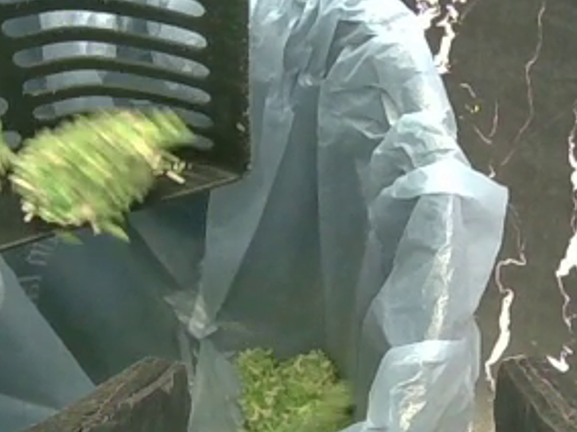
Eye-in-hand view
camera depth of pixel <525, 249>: 0.495 m
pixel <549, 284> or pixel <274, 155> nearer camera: Pixel <274, 155>
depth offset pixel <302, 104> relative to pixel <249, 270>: -0.124 m
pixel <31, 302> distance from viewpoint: 0.367 m
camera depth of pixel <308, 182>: 0.321 m
